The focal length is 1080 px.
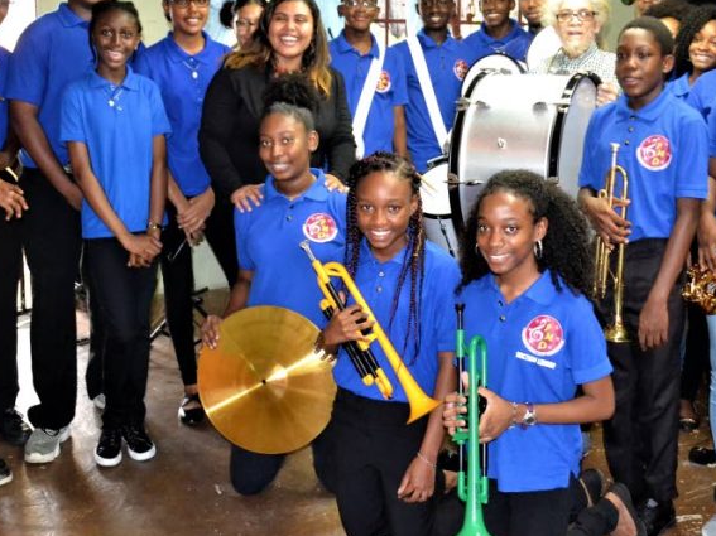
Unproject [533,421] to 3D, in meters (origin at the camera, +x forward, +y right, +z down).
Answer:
(3.17, 0.52, 0.45)

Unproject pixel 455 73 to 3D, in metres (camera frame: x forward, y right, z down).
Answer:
(5.98, 0.54, -1.08)

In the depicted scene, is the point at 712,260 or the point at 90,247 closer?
the point at 712,260

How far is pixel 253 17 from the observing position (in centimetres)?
594

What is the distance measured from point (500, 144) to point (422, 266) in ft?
4.32

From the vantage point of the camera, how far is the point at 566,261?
3269 mm

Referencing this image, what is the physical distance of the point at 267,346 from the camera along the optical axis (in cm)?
382

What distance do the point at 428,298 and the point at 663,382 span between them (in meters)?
0.93

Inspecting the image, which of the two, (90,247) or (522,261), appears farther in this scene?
(90,247)

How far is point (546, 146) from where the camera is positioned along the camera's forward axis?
4586mm

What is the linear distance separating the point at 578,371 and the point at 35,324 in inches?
101

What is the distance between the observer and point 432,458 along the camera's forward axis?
11.4 feet

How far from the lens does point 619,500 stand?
3.63 m

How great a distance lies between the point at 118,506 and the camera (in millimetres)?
4316

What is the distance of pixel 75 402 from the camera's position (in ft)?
15.9

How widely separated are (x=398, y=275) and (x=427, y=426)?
0.51 meters

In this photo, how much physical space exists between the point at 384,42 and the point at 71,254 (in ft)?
13.4

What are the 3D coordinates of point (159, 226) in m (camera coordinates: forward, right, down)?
(4.62, -0.83, -0.18)

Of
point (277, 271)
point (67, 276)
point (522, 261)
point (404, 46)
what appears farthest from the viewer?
point (404, 46)

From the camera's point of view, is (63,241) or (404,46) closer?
(63,241)

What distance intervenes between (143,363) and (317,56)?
1511 mm

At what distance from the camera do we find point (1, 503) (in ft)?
14.2

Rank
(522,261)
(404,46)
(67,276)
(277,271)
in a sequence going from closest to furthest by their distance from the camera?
(522,261)
(277,271)
(67,276)
(404,46)
